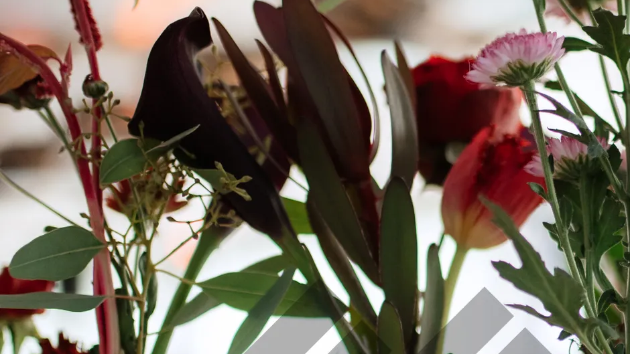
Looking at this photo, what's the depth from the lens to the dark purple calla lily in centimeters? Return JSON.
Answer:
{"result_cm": 67.3}
